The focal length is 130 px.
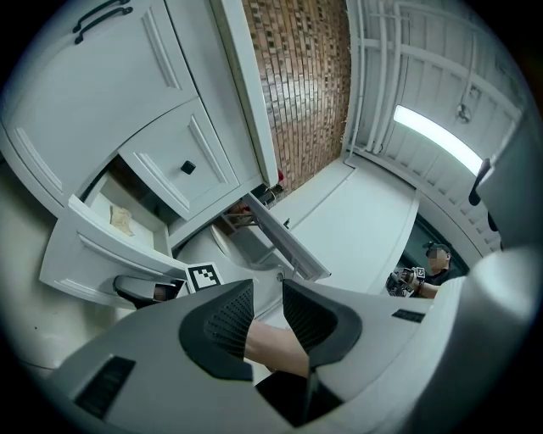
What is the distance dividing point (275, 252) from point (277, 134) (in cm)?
102.2

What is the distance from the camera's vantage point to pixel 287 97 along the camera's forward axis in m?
0.734

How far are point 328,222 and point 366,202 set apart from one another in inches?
21.55

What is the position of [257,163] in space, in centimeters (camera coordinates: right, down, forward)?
(-4.7, -18.6, 42.3)

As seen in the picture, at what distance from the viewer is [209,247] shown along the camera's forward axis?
0.676 meters

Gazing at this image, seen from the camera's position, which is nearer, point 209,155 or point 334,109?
point 209,155

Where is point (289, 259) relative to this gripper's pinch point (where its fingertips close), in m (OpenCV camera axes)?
(0.127, 0.260, 0.783)

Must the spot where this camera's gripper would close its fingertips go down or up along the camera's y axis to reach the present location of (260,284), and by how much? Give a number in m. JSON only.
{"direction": "down", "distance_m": 0.297}

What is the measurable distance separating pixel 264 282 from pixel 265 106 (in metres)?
0.721

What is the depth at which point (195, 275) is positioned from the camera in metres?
0.201

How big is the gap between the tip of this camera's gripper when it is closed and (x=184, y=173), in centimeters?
34.3

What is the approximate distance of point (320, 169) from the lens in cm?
160.2

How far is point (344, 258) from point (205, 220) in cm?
114.1

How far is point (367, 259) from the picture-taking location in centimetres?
97.3

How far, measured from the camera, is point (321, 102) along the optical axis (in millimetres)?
923

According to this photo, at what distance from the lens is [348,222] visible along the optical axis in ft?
3.921

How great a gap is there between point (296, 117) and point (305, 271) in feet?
3.791

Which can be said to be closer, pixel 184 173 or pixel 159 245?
pixel 184 173

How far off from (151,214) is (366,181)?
1983 mm

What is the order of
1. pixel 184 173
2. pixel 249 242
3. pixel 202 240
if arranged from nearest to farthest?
1. pixel 184 173
2. pixel 202 240
3. pixel 249 242

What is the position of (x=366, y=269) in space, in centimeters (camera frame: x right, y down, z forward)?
(84.3, 46.8, 93.7)

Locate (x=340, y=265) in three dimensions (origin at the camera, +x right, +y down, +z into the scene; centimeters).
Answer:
(61.4, 43.6, 101.0)

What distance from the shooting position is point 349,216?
4.018 feet

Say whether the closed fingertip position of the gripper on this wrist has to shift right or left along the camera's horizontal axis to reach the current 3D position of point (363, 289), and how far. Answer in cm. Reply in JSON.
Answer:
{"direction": "right", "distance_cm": 77.4}

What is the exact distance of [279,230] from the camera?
2.170 feet

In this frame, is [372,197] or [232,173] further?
[372,197]

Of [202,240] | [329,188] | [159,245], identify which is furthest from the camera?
[329,188]
